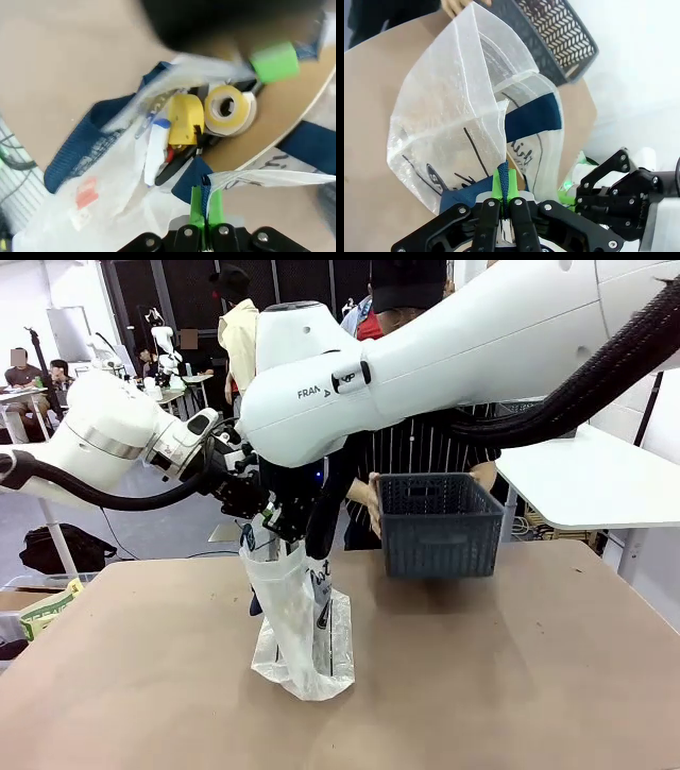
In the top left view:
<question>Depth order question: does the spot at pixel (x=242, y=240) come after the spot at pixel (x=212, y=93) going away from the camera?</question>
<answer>no</answer>
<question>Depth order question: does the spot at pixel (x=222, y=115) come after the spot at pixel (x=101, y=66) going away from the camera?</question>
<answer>no</answer>
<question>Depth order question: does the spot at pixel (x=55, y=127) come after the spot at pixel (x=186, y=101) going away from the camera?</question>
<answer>yes</answer>
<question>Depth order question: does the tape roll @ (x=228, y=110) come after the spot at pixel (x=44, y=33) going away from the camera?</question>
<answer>no</answer>
